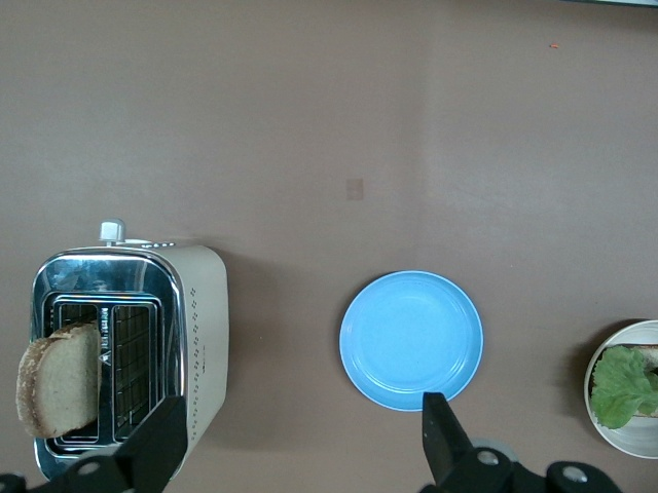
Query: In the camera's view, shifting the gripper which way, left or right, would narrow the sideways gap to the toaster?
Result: left
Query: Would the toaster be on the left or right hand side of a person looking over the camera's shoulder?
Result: left
